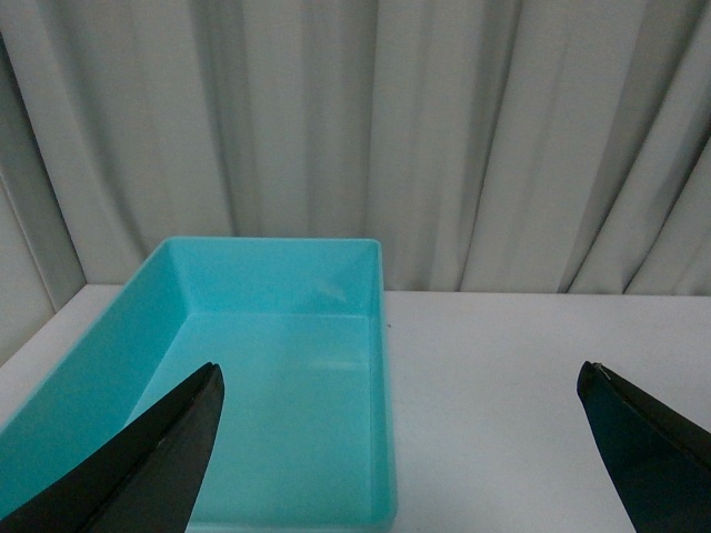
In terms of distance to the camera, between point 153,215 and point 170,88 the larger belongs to point 153,215.
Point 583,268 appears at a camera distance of 22.4 in.
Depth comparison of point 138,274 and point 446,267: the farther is point 446,267.
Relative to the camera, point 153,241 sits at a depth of 21.9 in.
